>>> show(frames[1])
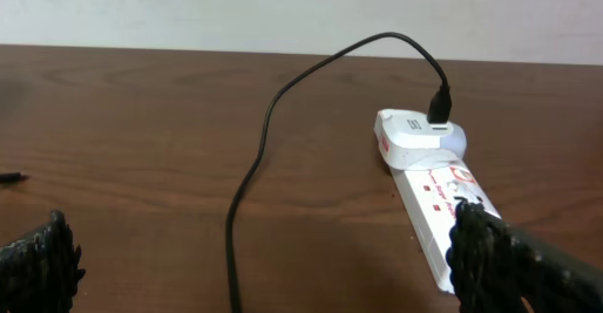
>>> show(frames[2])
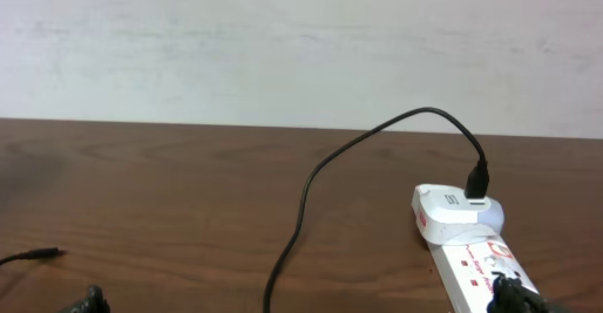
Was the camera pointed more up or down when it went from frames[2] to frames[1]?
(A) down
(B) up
A

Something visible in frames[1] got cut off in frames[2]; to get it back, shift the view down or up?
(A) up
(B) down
B

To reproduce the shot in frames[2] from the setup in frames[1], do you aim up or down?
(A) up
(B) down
A

